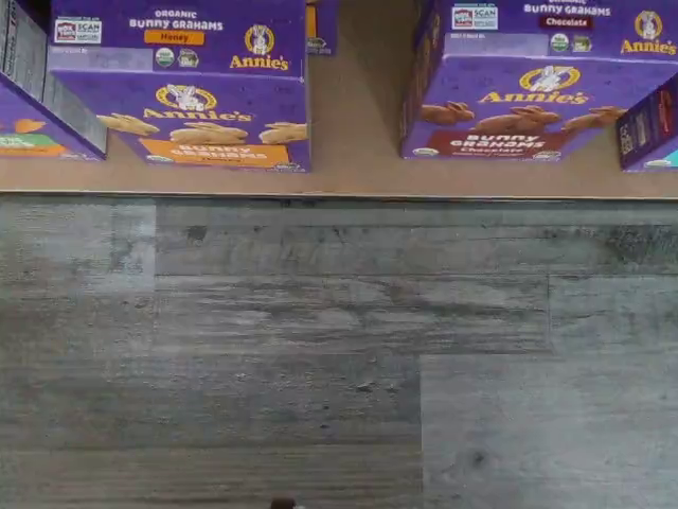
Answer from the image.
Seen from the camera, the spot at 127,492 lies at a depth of 573mm.
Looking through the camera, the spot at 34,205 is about 598mm away.
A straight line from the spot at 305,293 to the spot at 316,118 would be 161mm long.
